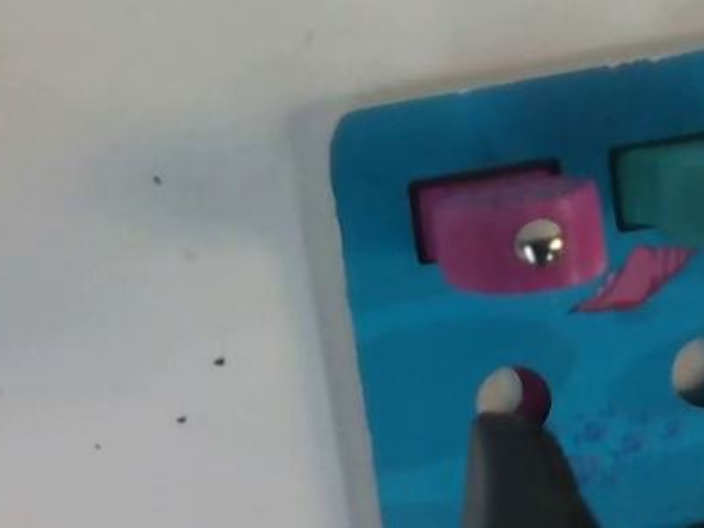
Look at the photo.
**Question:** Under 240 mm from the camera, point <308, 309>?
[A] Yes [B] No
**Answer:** A

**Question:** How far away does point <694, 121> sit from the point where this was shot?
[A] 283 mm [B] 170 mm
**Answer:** B

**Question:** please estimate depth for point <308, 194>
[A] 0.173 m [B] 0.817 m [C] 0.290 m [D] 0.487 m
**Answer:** A

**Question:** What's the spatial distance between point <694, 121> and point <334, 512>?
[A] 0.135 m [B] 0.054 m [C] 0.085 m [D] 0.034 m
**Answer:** C

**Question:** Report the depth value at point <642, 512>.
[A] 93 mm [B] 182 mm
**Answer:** B

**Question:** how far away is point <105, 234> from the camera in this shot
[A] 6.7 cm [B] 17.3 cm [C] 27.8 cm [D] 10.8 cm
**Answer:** B

